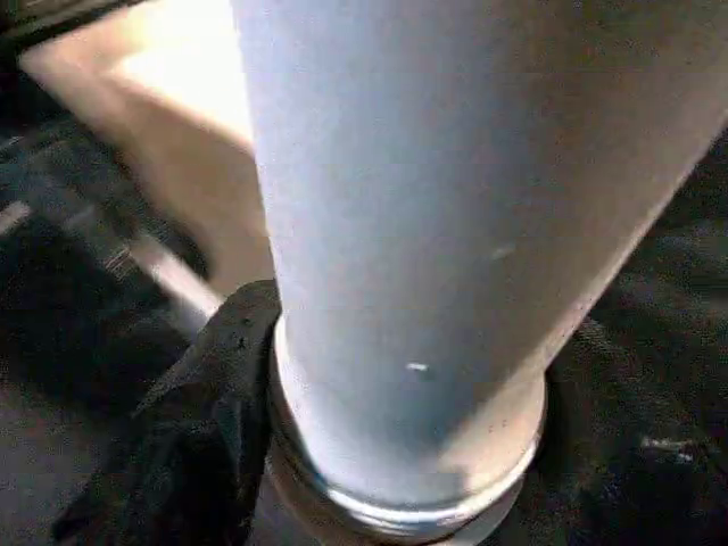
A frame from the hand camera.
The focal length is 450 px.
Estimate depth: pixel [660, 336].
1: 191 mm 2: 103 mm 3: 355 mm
1
